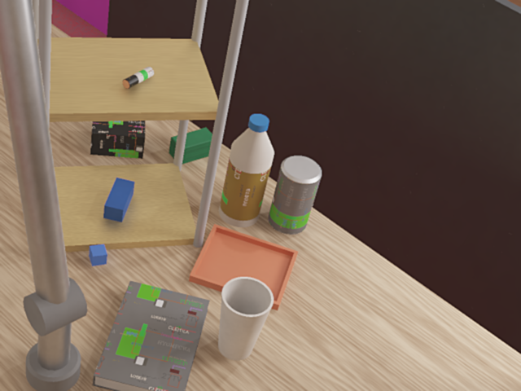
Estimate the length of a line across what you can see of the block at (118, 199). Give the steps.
Physical size ≈ 3.5 cm
Edge pixels: (108, 195), (128, 203)
Size in pixels = √((128 − 108)² + (203 − 195)²) = 22 px
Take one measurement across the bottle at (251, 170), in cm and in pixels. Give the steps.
Physical size ≈ 6.5 cm
Edge pixels: (227, 166), (268, 174)
Size in pixels = √((268 − 227)² + (174 − 166)²) = 42 px
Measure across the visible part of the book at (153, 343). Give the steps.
Physical size ≈ 12.0 cm
Edge pixels: (110, 331), (194, 355)
Size in pixels = √((194 − 110)² + (355 − 331)²) = 87 px
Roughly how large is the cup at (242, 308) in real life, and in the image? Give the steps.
Physical size ≈ 11.8 cm
Edge pixels: (222, 354), (255, 279)
Size in pixels = √((255 − 222)² + (354 − 279)²) = 82 px
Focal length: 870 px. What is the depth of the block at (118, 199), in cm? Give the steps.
Distance from the camera = focal length × physical size ÷ size in pixels = 870 × 3.5 ÷ 22 = 138.4 cm
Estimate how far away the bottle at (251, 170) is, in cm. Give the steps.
Distance from the camera = focal length × physical size ÷ size in pixels = 870 × 6.5 ÷ 42 = 134.6 cm
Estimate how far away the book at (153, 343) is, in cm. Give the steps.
Distance from the camera = focal length × physical size ÷ size in pixels = 870 × 12.0 ÷ 87 = 120.0 cm
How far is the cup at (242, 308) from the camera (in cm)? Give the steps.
Distance from the camera = focal length × physical size ÷ size in pixels = 870 × 11.8 ÷ 82 = 125.2 cm
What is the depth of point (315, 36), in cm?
170.7
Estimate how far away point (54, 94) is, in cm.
117.5
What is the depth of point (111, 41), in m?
1.294
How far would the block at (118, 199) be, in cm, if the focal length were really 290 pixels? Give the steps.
Distance from the camera = focal length × physical size ÷ size in pixels = 290 × 3.5 ÷ 22 = 46.1 cm
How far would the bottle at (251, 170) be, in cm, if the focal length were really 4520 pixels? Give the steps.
Distance from the camera = focal length × physical size ÷ size in pixels = 4520 × 6.5 ÷ 42 = 699.5 cm
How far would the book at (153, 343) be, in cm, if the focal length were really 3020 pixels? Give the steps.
Distance from the camera = focal length × physical size ÷ size in pixels = 3020 × 12.0 ÷ 87 = 416.6 cm
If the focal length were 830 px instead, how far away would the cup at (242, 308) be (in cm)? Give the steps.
Distance from the camera = focal length × physical size ÷ size in pixels = 830 × 11.8 ÷ 82 = 119.4 cm
